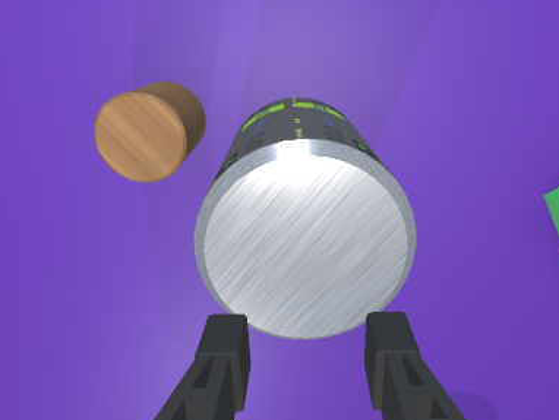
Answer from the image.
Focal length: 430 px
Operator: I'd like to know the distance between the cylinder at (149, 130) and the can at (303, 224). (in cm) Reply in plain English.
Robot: From the cylinder at (149, 130) to the can at (303, 224) it is 8.7 cm.
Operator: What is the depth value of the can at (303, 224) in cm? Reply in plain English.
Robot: From the viewpoint of this photo, the can at (303, 224) is 13.6 cm away.
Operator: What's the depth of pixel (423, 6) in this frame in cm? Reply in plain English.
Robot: Pixel (423, 6) sits 21.2 cm from the camera.
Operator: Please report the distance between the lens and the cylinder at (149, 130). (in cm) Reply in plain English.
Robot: From the lens, the cylinder at (149, 130) is about 18.4 cm away.
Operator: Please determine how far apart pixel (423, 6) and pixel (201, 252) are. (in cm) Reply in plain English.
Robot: Going straight from pixel (423, 6) to pixel (201, 252) covers 16.6 cm.
